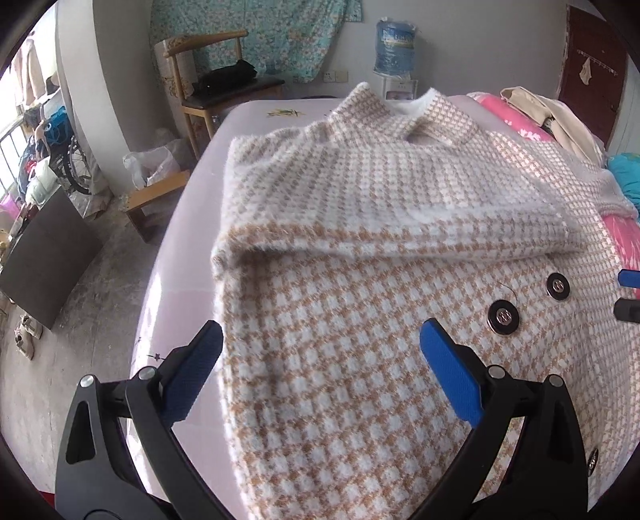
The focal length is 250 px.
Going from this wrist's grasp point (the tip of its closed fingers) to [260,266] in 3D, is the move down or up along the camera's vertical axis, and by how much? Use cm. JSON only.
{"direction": "up", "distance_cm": 2.7}

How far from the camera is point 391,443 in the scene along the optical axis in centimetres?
9.2

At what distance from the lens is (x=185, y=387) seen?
0.068m

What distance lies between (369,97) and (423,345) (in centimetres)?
35.2

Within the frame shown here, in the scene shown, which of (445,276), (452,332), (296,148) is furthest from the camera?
(296,148)

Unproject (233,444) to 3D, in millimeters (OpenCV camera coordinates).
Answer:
(-45, 96, 91)

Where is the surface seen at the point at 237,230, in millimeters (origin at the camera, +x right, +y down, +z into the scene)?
(-53, -15, 147)

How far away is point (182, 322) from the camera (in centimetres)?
14.3

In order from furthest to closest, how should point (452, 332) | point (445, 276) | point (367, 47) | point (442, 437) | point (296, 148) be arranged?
point (367, 47)
point (296, 148)
point (445, 276)
point (452, 332)
point (442, 437)

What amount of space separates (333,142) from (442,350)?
0.232m

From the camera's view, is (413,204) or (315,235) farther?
(413,204)

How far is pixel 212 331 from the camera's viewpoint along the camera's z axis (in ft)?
0.311

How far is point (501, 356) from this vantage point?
4.40 inches

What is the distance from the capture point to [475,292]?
14.3cm

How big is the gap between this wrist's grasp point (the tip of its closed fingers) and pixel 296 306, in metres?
0.022

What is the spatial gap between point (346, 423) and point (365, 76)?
1797mm

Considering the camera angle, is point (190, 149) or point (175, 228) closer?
point (175, 228)

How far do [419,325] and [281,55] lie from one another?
5.421ft

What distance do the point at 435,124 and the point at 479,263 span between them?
0.265m

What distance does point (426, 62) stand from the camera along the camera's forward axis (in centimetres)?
121.3

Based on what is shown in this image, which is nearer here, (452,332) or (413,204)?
(452,332)

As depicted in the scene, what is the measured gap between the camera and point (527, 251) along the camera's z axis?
141 mm

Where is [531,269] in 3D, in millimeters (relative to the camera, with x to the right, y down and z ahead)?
(171, 12, 146)

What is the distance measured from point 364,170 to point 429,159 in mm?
77

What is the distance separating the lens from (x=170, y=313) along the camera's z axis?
14.8 centimetres

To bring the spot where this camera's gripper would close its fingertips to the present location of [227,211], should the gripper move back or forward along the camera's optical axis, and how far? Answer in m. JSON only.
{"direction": "forward", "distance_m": 0.037}

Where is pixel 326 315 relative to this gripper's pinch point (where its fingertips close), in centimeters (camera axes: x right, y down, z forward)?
(0.3, 0.1, 1.2)
